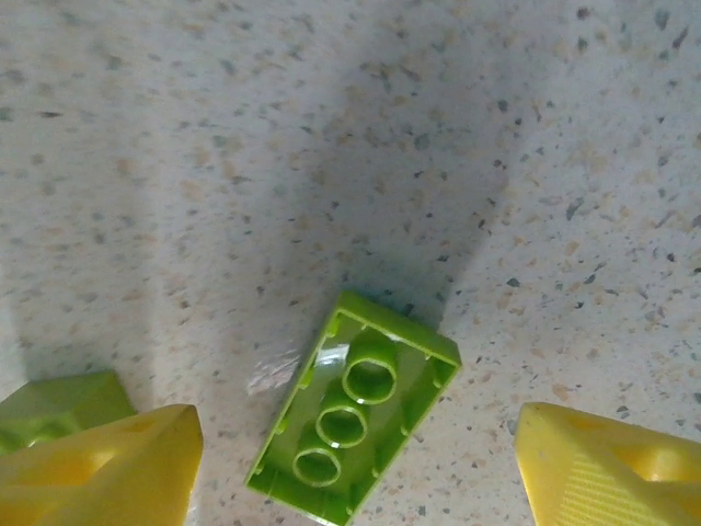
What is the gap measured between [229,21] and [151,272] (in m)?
0.063

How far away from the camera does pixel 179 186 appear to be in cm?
10.2

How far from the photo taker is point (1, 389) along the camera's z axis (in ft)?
0.436

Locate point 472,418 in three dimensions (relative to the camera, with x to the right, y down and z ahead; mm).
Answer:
(33, 42, 118)

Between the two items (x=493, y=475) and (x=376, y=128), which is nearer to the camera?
(x=376, y=128)

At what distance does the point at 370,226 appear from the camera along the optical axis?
0.101m

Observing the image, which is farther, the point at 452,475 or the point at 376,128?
the point at 452,475

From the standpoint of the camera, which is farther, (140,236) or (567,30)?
(140,236)

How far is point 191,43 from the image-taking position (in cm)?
9.0

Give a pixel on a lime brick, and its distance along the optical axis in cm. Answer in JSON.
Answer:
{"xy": [356, 422], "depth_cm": 11.0}

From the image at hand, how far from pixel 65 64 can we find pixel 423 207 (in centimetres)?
8.6

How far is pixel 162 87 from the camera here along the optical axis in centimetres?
9.4

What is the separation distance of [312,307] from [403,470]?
5.9 cm

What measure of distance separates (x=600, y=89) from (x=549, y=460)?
0.074 m

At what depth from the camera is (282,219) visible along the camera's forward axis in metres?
0.103

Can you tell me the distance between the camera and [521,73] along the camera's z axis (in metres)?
0.086

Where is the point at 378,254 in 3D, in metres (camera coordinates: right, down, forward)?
(0.006, -0.003, 0.103)

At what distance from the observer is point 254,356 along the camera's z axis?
11.8cm
